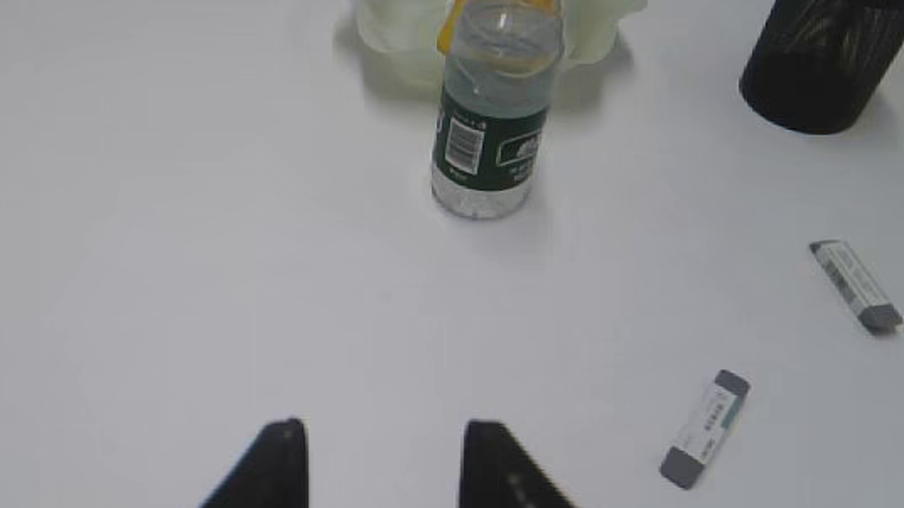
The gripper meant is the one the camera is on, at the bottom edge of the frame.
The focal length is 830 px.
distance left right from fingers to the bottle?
0.063 meters to the right
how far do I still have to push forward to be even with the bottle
0.310 meters
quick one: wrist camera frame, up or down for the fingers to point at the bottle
up
